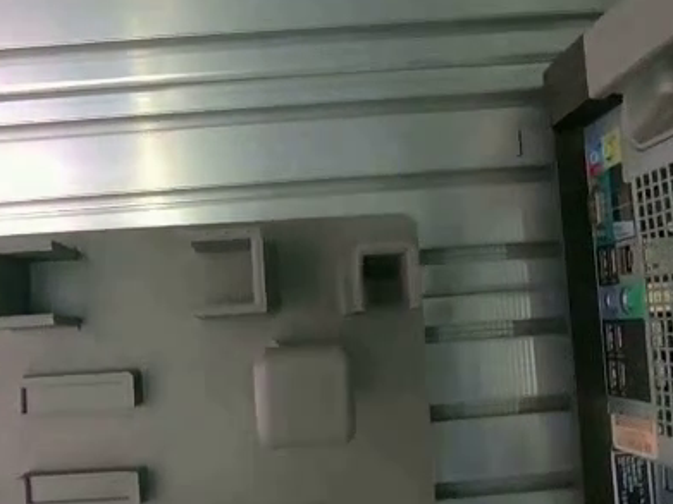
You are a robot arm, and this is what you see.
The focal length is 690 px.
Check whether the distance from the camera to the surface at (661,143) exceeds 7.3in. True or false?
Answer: True
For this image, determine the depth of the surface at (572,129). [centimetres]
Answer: 34.7cm
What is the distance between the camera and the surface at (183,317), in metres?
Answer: 0.330m
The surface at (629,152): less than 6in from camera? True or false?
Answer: False
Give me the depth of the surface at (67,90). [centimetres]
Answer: 34.6cm
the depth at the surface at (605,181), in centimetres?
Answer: 32.9cm
